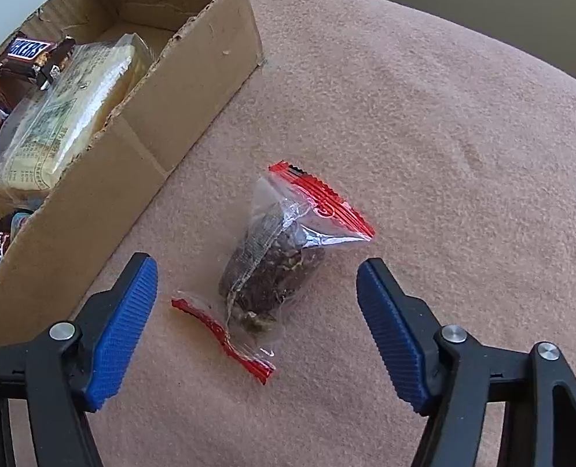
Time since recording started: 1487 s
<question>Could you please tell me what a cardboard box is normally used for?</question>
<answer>It is normally used for storing or carrying things.</answer>
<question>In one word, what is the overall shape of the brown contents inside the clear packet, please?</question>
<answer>Oblong</answer>
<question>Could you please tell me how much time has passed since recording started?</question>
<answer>1487 seconds</answer>
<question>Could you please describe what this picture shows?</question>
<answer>A small clear packet with red ends and dark brown contents lies on a pinkish-brown surface between two blue-and-black gripper fingers, beside an open cardboard box holding other wrapped items.</answer>
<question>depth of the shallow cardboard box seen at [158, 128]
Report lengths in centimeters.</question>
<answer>14.6</answer>
